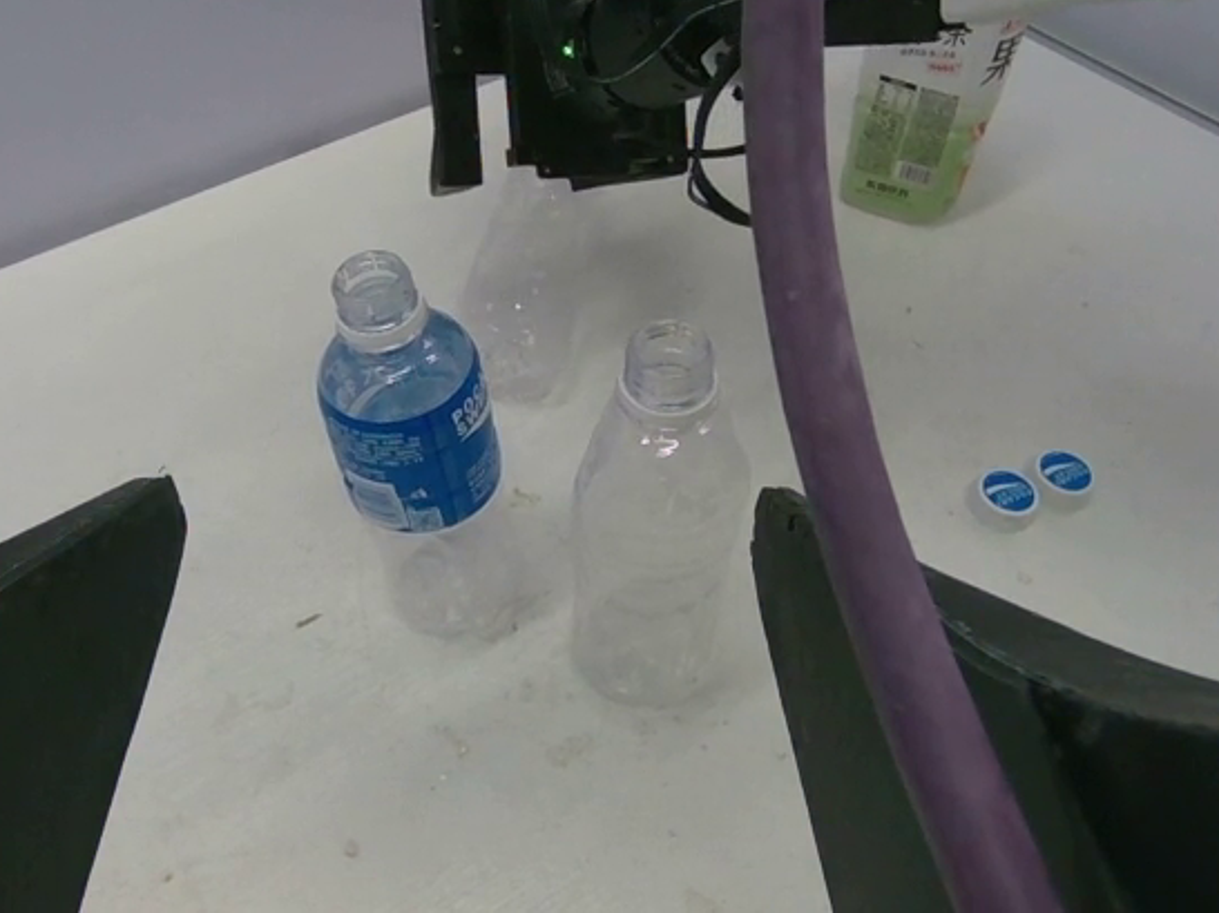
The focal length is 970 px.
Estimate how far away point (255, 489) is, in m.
0.52
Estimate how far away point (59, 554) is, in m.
0.11
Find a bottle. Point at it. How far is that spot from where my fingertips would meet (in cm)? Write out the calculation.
Where the fingertips would meet: pixel (463, 499), depth ≈ 14.9 cm
Bottle: pixel (400, 367), depth ≈ 33.6 cm
Forward = object depth − fingertip depth = 33.6 − 14.9 = 18.7 cm
Right of the fingertips ≈ -2.8 cm
Down from the fingertips ≈ -2.5 cm
Total distance = √(forward² + right² + down²) = √(18.7² + (-2.8)² + (-2.5)²) = 19.1 cm
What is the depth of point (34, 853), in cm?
10.5
